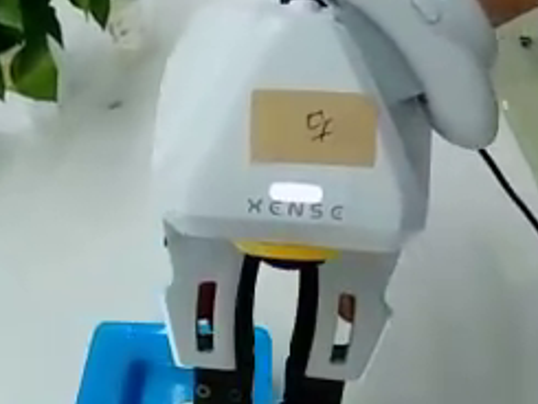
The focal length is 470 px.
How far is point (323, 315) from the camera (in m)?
0.161
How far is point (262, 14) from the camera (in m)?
0.101
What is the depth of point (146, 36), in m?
0.714
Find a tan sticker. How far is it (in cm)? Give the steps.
Position in the image: (295, 126)
Opposite edges: (251, 128), (376, 128)
Apparent size = 376 − 251 = 125 px
Actual size ≈ 2.5 cm
Distance from the camera = focal length × actual size / apparent size = 470 × 2.5 / 125 = 9.4 cm
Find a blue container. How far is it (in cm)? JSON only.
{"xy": [135, 389], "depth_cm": 31.3}
